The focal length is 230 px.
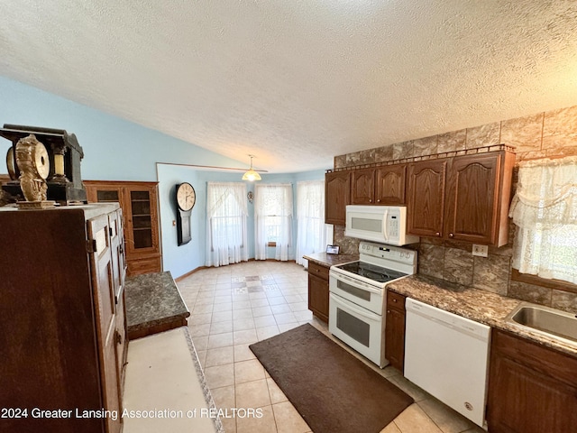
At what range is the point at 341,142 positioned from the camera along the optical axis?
9.55ft

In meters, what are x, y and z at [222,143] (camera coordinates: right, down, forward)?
(-1.06, -1.16, 3.76)

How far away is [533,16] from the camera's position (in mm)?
1025

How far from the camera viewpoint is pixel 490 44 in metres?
1.19

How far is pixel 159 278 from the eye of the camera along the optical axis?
2.40 metres

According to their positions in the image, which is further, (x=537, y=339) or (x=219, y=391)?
(x=219, y=391)

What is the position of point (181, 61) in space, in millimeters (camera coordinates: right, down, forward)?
(-791, -1145, 1739)

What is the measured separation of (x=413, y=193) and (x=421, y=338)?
131cm

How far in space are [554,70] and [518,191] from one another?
86cm

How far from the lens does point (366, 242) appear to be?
3076 mm

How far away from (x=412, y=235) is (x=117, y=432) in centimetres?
256

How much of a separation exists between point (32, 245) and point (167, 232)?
4053 millimetres

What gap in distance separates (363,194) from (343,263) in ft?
2.91

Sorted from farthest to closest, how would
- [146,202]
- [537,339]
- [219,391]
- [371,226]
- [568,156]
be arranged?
[146,202] > [371,226] > [219,391] > [568,156] > [537,339]

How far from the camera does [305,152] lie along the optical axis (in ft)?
11.6

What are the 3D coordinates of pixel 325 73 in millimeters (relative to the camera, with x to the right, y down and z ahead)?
(253, -968, 1592)

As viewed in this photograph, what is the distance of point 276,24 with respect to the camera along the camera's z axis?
1266 millimetres

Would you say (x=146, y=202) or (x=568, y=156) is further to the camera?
(x=146, y=202)

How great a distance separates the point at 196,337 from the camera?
9.64 feet

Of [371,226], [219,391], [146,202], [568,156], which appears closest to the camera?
[568,156]

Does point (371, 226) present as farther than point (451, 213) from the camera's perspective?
Yes

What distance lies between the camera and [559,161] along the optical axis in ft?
5.46

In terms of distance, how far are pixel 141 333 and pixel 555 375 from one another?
2591 millimetres
